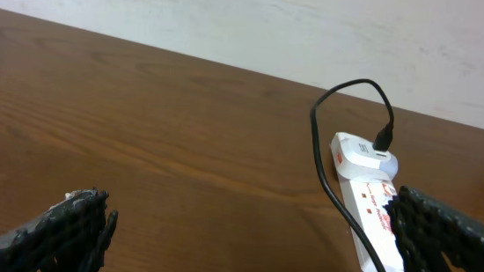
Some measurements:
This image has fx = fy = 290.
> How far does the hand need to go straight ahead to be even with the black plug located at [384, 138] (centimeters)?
Still 21.9 centimeters.
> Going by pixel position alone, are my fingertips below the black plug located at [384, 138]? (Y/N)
Y.
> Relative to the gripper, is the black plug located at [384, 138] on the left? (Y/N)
N
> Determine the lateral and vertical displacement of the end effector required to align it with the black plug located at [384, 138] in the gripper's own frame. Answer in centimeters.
The in-plane displacement from the gripper axis to the black plug located at [384, 138] amounts to 16.3 centimeters to the right and 9.5 centimeters down.
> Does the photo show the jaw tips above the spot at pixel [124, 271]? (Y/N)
Y.
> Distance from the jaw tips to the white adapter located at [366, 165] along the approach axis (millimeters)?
Around 199 millimeters forward.
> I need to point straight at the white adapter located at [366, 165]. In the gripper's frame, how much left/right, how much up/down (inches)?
You'd move 5.5 inches to the right and 4.7 inches down.
